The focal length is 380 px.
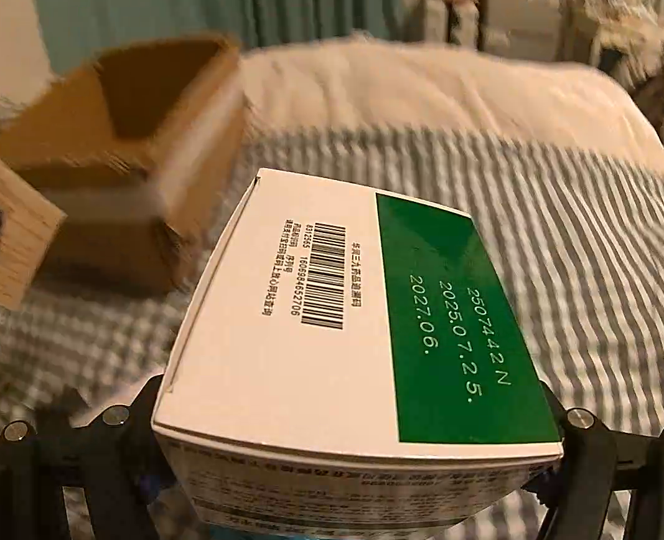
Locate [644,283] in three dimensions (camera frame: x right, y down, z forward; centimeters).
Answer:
(29.1, 2.0, 27.2)

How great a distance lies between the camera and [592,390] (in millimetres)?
228

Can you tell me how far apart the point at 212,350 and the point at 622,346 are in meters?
0.312

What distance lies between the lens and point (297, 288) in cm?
9.0

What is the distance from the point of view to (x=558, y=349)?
257 mm

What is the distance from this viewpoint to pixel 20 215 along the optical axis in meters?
0.174

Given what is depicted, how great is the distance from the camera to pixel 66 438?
6.8cm

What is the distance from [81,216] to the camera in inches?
10.10

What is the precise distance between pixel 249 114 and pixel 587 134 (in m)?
0.469

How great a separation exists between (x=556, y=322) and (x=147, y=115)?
55.5 cm

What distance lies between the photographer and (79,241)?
279mm

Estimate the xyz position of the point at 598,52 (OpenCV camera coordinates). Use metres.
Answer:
(1.383, -1.095, 1.390)

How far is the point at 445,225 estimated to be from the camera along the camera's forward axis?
125 millimetres

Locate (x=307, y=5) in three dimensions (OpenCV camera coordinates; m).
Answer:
(-0.172, -1.606, 1.950)

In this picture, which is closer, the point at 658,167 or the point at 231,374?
the point at 231,374

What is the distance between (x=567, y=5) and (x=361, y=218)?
94.96 inches

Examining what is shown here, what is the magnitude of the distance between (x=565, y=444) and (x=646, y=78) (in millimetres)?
1736

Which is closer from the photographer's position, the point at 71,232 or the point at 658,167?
the point at 71,232

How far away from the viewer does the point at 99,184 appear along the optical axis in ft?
0.762

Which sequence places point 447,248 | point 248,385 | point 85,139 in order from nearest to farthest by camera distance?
point 248,385 < point 447,248 < point 85,139

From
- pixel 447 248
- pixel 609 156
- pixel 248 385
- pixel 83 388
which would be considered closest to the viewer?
pixel 248 385

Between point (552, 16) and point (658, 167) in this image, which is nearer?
point (658, 167)

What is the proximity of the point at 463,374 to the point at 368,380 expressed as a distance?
22mm
